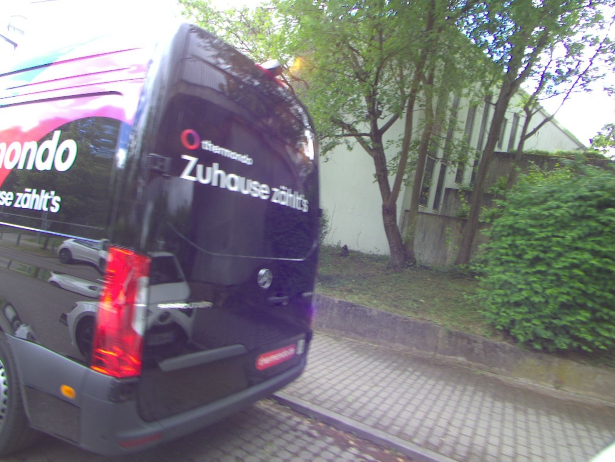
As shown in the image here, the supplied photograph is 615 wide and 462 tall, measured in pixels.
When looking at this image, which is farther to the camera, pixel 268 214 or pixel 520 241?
pixel 520 241

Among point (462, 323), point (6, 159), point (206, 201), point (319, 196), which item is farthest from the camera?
point (462, 323)

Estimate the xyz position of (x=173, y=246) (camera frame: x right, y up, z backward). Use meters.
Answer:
(-0.62, -0.07, -1.73)

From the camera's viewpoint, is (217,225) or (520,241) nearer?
(217,225)

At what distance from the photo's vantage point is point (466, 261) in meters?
8.51

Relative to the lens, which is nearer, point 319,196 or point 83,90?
point 83,90

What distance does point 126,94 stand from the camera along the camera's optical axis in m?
1.92

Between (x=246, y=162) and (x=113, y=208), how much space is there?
2.62ft

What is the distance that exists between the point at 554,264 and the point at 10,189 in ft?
18.7

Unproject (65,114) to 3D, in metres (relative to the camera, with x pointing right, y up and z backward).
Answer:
(-1.39, 0.65, -2.16)

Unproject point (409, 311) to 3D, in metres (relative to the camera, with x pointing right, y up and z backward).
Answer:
(1.67, -1.27, -6.24)

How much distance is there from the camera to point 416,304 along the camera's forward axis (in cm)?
650

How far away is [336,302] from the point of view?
641 cm

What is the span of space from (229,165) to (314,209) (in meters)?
1.12

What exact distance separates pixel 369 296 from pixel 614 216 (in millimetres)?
3546

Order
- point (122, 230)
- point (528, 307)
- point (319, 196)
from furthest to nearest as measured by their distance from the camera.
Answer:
point (528, 307) > point (319, 196) > point (122, 230)

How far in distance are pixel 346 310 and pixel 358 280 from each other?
145 centimetres

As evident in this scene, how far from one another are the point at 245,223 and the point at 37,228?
1.21 meters

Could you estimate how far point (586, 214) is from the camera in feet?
15.8

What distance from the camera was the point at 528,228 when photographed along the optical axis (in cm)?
516

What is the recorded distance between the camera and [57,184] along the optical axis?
6.87 feet

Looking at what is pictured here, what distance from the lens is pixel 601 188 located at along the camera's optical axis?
16.0ft

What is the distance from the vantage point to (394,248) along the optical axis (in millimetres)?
8452
